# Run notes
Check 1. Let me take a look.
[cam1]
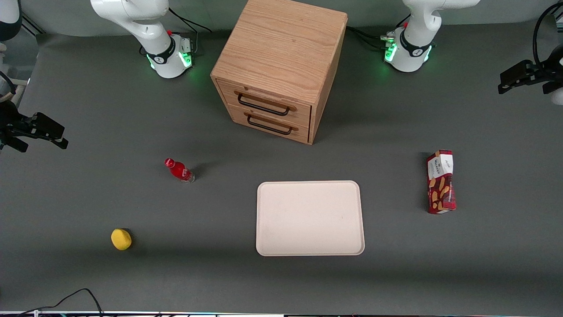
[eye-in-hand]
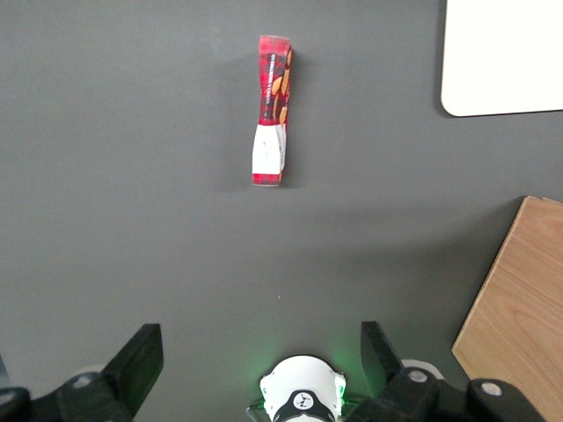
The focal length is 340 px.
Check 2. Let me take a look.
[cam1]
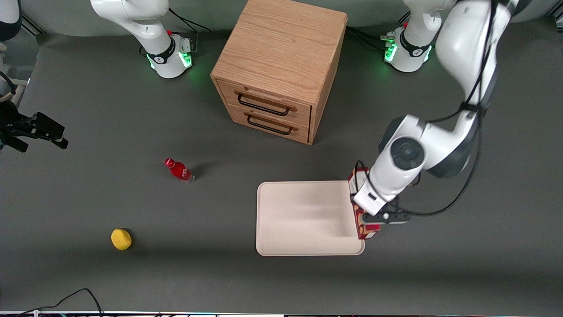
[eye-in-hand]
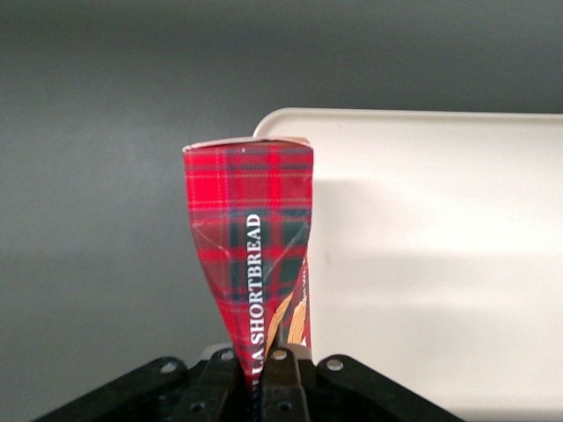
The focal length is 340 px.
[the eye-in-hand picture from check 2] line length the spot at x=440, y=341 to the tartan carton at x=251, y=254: 10.5 inches
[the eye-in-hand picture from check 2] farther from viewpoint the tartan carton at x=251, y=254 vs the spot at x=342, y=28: The spot at x=342, y=28
